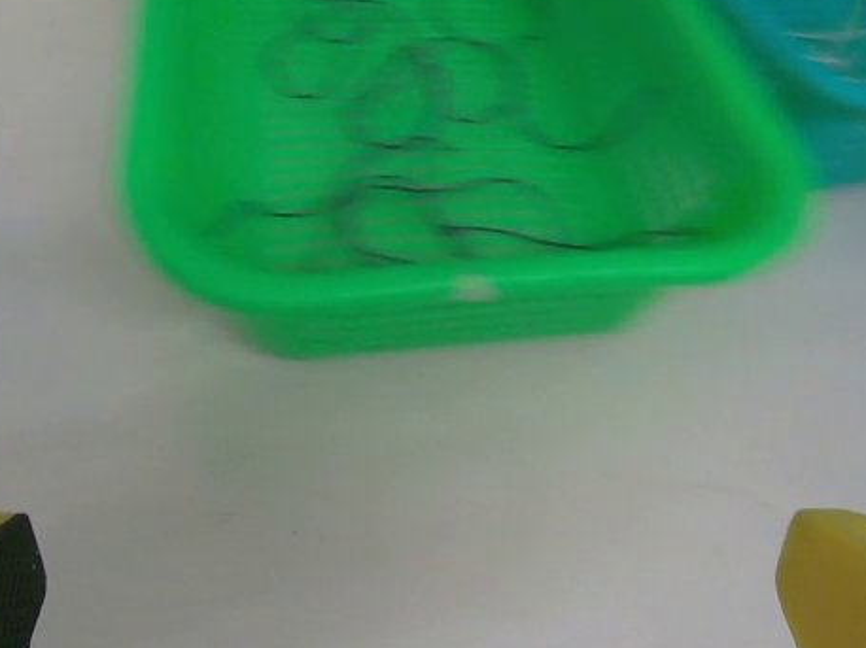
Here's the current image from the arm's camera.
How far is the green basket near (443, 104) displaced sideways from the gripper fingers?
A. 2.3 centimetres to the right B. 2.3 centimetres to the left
A. 2.3 centimetres to the right
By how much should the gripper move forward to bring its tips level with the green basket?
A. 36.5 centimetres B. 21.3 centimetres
A. 36.5 centimetres
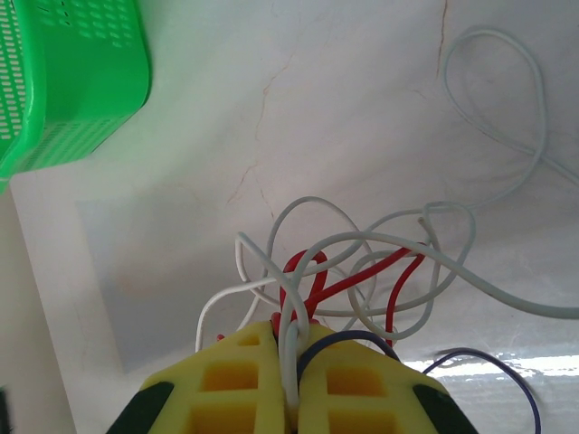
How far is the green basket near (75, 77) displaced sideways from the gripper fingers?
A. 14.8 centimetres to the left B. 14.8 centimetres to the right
A. 14.8 centimetres to the left
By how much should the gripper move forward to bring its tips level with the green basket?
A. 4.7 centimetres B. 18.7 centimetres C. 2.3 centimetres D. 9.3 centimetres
B. 18.7 centimetres
